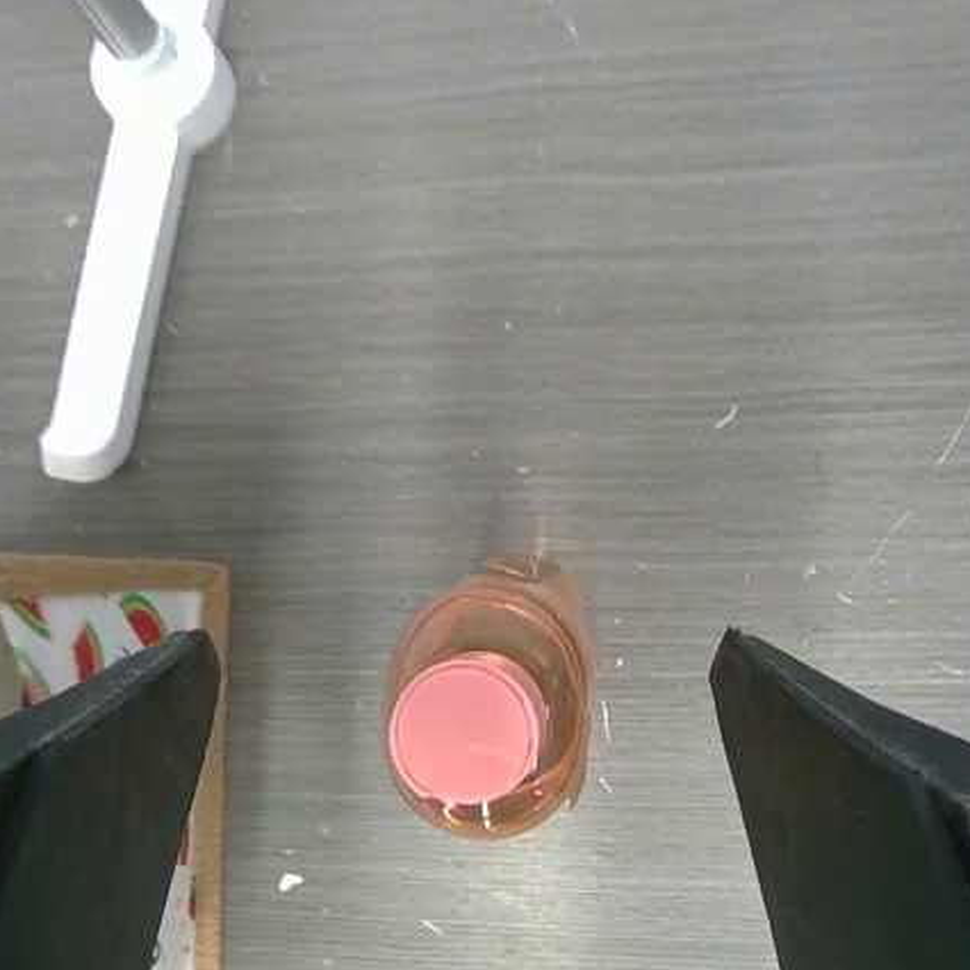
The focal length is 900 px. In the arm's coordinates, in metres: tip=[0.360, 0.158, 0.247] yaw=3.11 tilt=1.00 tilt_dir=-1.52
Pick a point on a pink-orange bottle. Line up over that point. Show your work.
Pink-orange bottle: pixel (481, 725)
Going straight down, the gripper lands at: (486, 655)
Gap right in the picture ≈ -0.002 m
Gap up in the picture ≈ -0.014 m
Picture right, in the arm's axes = (cos(yaw), sin(yaw)) = (cos(3.11), sin(3.11)) = (-1.000, 0.032)
Picture up, in the arm's axes = (-sin(yaw), cos(yaw)) = (-0.032, -1.000)
Move = gap right × picture right + gap up × picture up = -0.002 × (-1.000, 0.032) + (-0.014) × (-0.032, -1.000) = (0.002, 0.014) m
Target = tip + move = (0.360, 0.158) + (0.002, 0.014) = (0.362, 0.172) m
Length of the move = √(0.002² + 0.014²) = 0.014 m
Lined up before the move (within 0.02 m)? 0.014 < 0.02, so yes
